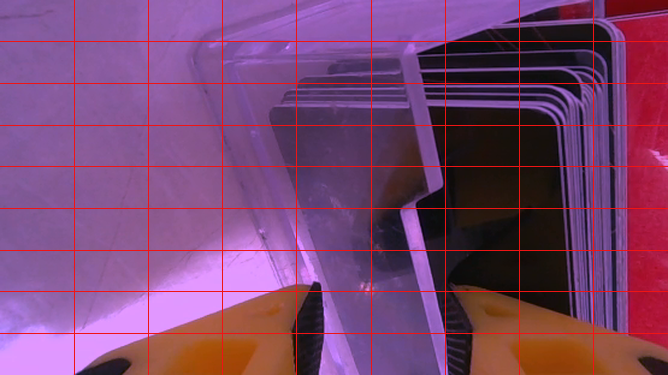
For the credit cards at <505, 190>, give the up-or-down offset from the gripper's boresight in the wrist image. 0.032 metres up
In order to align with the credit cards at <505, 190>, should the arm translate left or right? Right
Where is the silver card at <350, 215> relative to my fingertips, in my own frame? 0.006 metres to the left, then 0.020 metres up, then 0.003 metres forward
